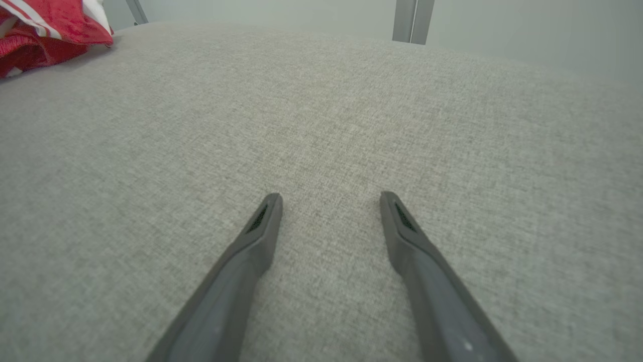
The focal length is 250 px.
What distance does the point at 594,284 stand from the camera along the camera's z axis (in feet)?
0.244

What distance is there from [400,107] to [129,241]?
0.487 feet

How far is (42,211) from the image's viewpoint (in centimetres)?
11.4

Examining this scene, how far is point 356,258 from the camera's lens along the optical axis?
86 millimetres

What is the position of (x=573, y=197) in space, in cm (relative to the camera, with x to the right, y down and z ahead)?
(10.3, 0.7, 9.7)

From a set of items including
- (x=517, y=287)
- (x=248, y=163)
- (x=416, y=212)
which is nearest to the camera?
(x=517, y=287)

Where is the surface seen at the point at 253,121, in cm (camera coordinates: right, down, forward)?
(-3.9, -3.4, 14.4)

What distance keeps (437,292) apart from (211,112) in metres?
0.151

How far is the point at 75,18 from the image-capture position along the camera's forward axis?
0.234m

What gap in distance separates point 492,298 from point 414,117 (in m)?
0.095

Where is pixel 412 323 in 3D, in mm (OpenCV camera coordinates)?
(27, 42, 72)

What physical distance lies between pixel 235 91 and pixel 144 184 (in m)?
0.087

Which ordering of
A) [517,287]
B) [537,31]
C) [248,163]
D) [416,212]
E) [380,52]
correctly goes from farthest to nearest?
[537,31] → [380,52] → [248,163] → [416,212] → [517,287]

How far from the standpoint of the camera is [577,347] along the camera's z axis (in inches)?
2.53

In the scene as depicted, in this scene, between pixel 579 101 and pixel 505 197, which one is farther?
pixel 579 101

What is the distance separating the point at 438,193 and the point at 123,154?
162 millimetres

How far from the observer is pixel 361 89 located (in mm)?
161

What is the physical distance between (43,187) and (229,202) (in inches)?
4.35

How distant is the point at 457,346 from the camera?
0.054 meters

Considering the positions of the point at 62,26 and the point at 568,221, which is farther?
the point at 62,26

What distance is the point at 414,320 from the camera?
0.072 metres

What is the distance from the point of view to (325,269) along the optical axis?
85mm
